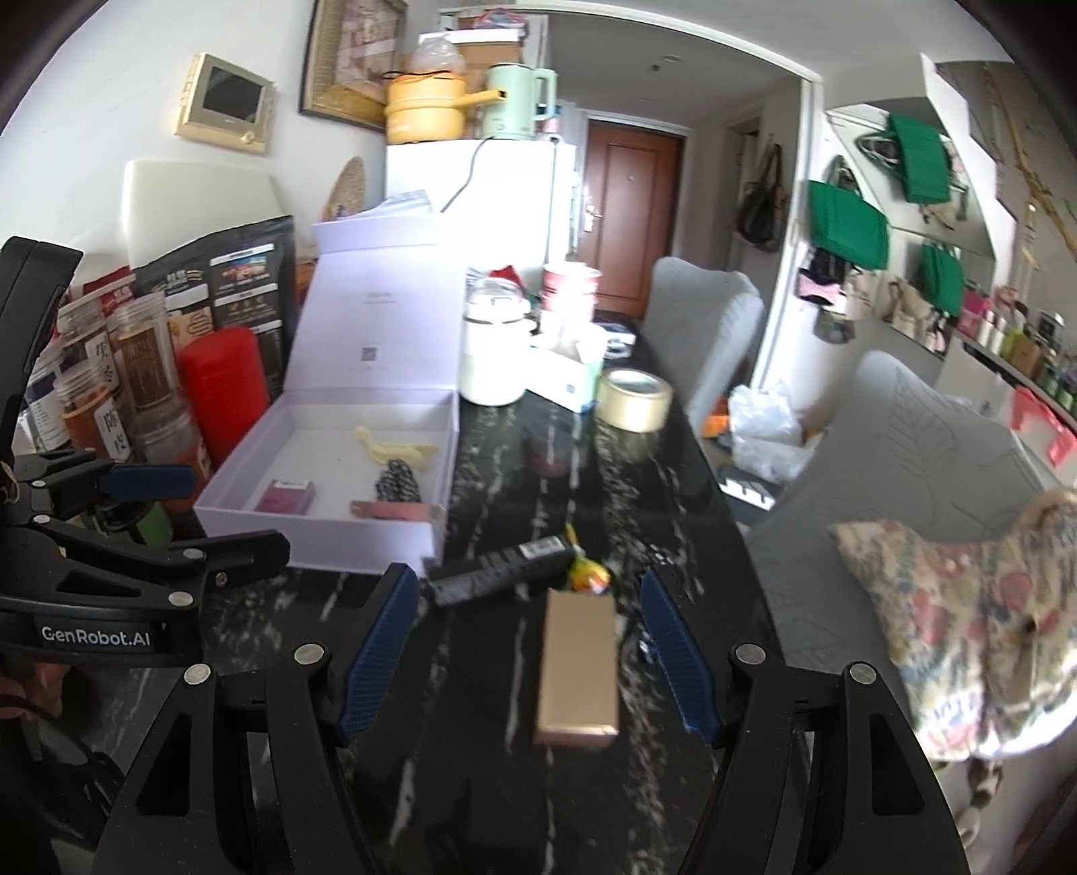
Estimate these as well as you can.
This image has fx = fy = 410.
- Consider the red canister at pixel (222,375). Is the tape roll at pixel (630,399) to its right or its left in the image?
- right
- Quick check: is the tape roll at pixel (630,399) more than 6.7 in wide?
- no
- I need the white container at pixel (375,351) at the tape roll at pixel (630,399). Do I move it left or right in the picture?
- right
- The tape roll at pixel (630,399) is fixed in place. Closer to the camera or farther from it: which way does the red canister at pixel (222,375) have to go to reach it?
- farther
